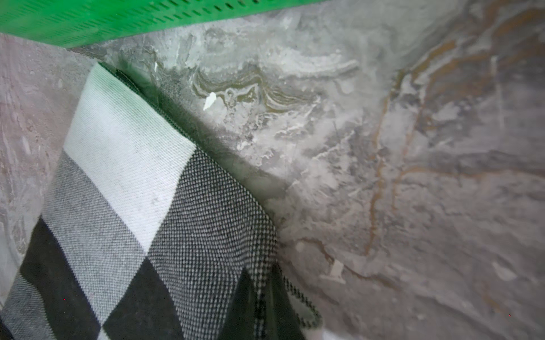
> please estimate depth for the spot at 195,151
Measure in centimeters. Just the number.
11.8
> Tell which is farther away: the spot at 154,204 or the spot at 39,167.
spot at 39,167
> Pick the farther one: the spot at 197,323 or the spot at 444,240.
spot at 197,323
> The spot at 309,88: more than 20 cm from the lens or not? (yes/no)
no
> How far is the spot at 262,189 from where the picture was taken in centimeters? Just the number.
11.2
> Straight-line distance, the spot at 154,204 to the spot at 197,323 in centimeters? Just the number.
7.3
